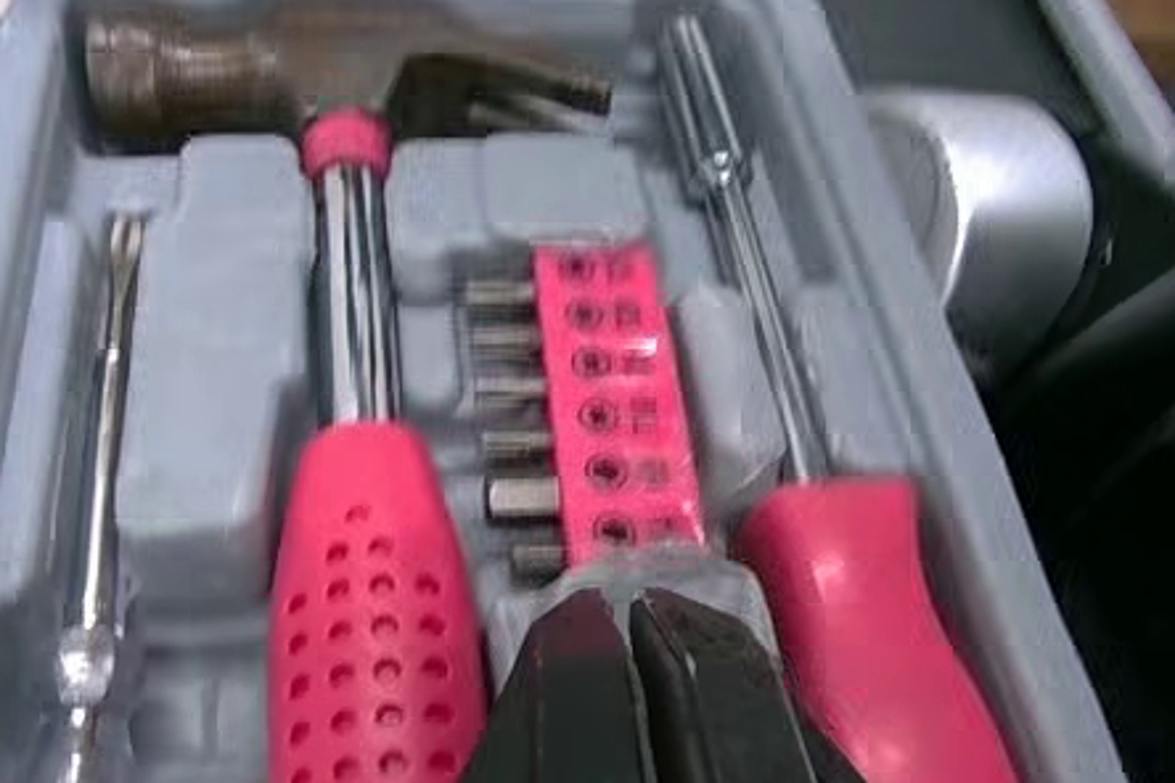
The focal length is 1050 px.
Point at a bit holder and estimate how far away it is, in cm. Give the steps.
Location: (615, 403)
Endpoints: (548, 408), (682, 389)
Span in the image = √((682 − 548)² + (408 − 389)²) = 135 px
Physical span ≈ 1.6 cm
Depth = focal length × physical span / span in the image = 1050 × 1.6 / 135 = 12.4 cm
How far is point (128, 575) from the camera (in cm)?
11.0
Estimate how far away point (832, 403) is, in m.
0.124
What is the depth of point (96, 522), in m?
0.111
